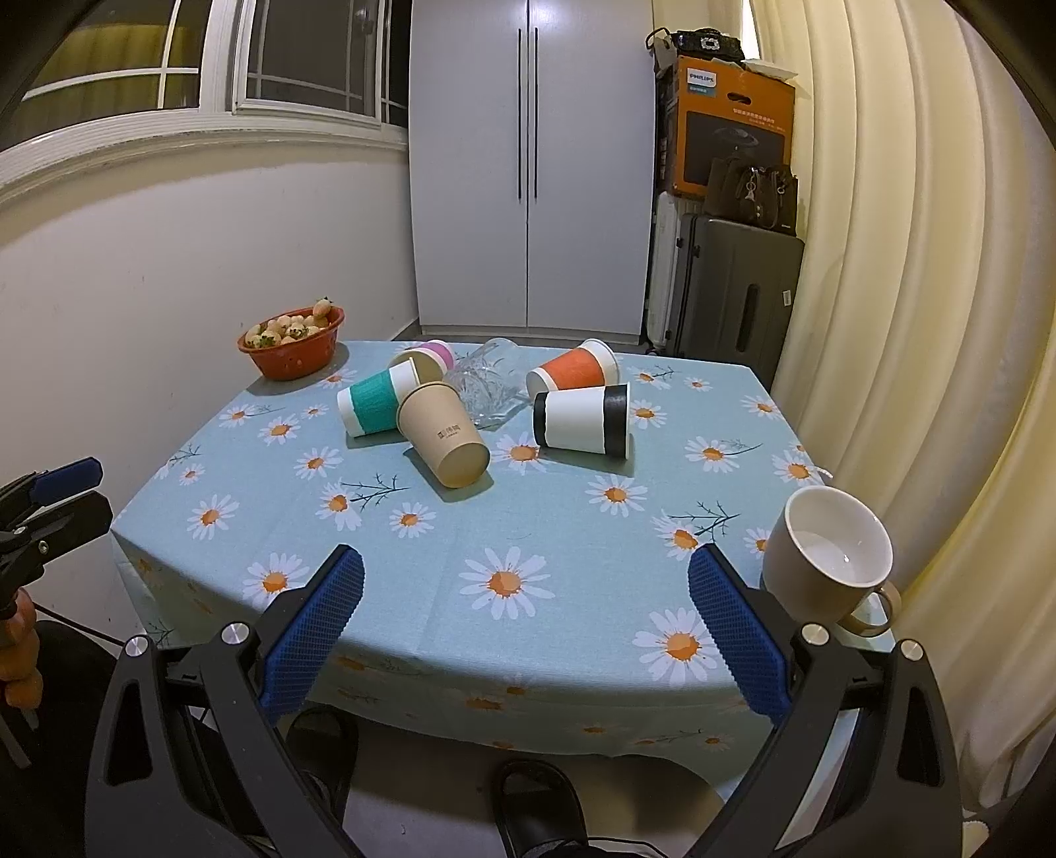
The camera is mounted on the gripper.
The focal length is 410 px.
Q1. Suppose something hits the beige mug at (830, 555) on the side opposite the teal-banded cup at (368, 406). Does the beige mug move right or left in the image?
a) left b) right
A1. a) left

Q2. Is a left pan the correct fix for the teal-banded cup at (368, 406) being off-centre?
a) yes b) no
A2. a) yes

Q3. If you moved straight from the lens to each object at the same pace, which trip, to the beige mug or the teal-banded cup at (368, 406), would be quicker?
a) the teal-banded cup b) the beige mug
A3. b) the beige mug

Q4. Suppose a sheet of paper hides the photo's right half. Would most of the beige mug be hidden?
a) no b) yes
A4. b) yes

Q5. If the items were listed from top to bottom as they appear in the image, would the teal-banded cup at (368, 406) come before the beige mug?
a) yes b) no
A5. a) yes

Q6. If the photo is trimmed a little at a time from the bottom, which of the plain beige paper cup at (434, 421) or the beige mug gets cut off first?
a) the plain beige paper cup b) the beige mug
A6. b) the beige mug

